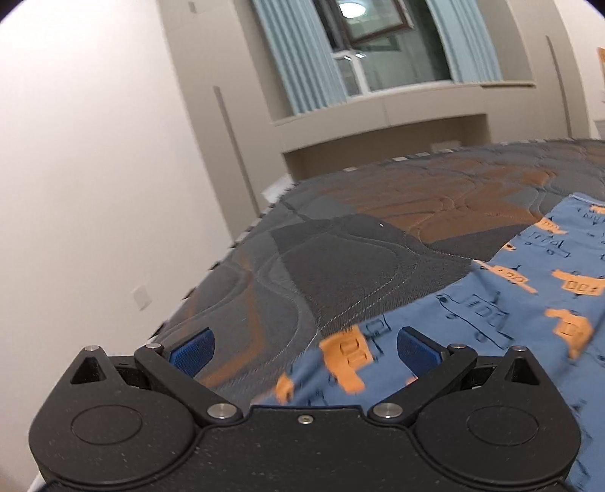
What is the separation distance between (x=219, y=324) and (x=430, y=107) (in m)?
1.72

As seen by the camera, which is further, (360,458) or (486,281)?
(486,281)

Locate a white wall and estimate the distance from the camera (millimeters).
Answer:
(95, 151), 993 millimeters

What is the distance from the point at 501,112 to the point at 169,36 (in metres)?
2.37

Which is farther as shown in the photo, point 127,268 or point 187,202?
point 187,202

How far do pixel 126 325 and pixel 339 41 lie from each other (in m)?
2.54

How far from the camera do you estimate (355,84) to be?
2.02 m

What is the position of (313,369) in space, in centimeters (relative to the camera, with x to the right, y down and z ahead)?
(0.6, 9.0, 22.7)

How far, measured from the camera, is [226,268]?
58.5 cm

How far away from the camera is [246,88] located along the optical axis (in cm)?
155.7

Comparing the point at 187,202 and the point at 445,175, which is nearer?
the point at 445,175

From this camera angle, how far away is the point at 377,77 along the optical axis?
2.03 meters

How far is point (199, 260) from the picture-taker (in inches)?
66.12

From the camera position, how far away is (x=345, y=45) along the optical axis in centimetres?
187.1

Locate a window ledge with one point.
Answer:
(397, 110)

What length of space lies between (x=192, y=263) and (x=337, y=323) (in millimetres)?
1481

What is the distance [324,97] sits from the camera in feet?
6.27

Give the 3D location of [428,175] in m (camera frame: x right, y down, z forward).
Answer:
(0.375, -0.264, 0.785)

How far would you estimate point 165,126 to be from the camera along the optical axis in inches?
57.81
